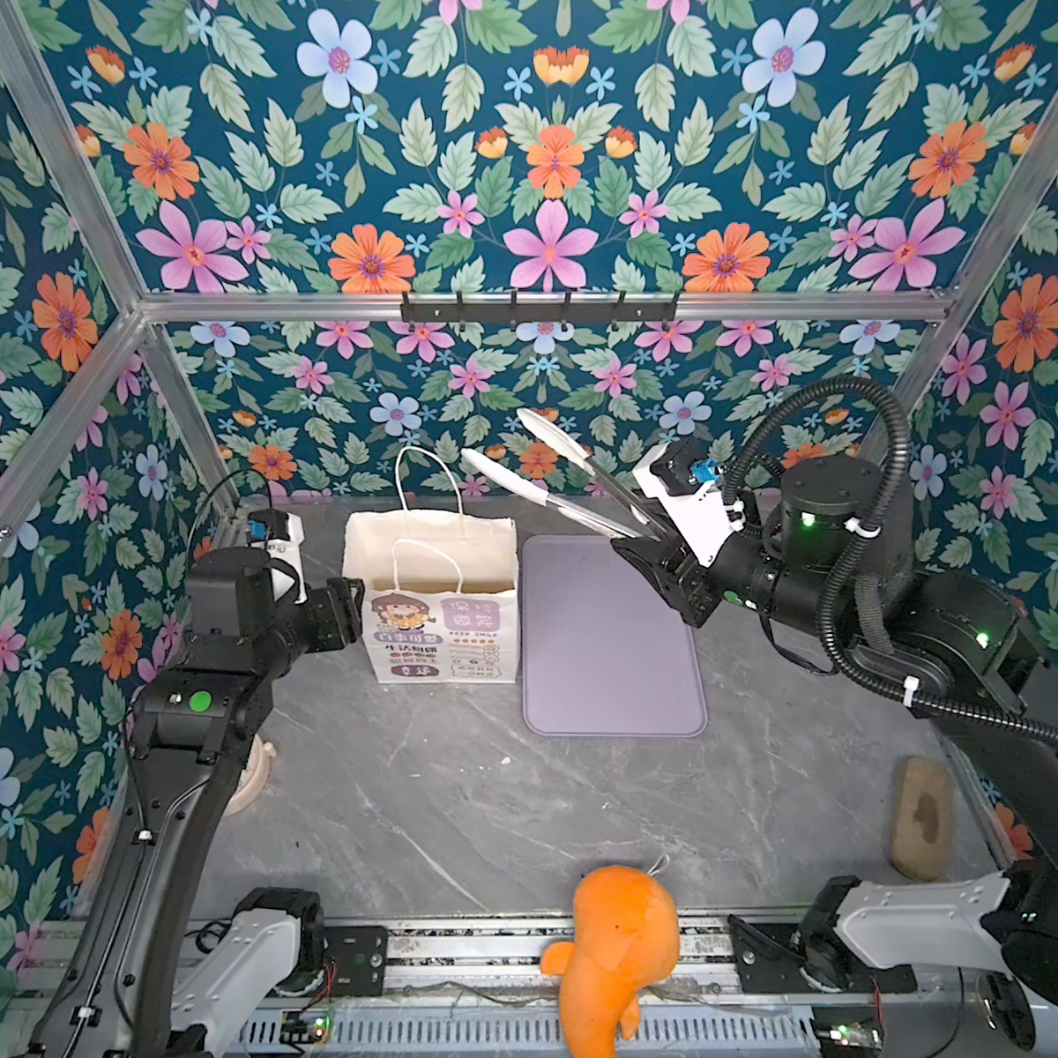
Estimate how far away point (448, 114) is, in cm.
76.5
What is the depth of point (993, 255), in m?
0.871
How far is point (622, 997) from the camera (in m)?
0.686
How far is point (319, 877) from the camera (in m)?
0.825
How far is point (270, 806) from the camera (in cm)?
88.3
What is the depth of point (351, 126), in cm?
77.6
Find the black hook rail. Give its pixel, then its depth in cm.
(457, 310), 93.4 cm
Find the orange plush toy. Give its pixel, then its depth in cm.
(628, 936), 69.5 cm
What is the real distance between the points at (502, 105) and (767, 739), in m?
0.900
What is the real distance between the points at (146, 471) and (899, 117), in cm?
113.9
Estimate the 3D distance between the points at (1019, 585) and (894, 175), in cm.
55.8
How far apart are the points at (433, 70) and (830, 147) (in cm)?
49.0
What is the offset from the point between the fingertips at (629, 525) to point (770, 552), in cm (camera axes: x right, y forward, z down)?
7.8, -11.7, 2.6
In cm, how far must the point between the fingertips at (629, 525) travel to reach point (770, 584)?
15.4
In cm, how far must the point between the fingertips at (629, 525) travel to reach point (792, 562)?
17.8
